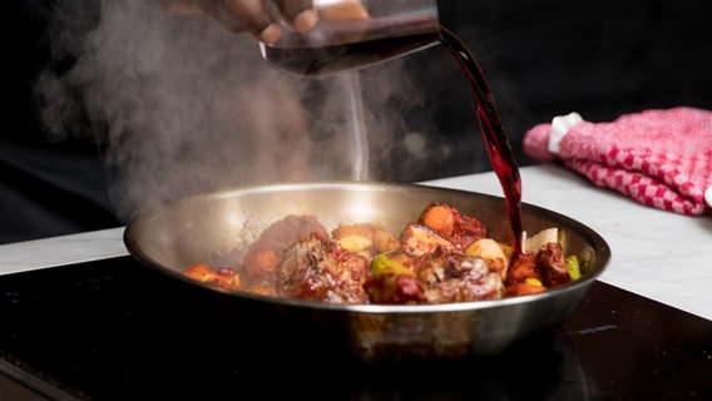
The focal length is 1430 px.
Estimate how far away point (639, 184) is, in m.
1.139
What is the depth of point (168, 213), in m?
0.895
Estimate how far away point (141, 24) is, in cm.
118.4
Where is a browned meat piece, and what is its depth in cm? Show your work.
Location: (434, 280)
Endpoints: (366, 282), (500, 277)
Size in pixels = √((500 - 366)² + (282 - 277)²) = 134 px
Real size ≈ 7.4 cm
Distance from the camera = focal length · real size / size in pixels = 1430 · 7.4 / 134 = 79.0 cm
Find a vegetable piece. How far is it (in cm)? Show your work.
Location: (423, 239)
Endpoints: (401, 238), (458, 246)
Size in pixels = √((458 - 401)² + (246 - 238)²) = 58 px
Real size ≈ 3.6 cm
Distance from the camera = focal length · real size / size in pixels = 1430 · 3.6 / 58 = 88.8 cm
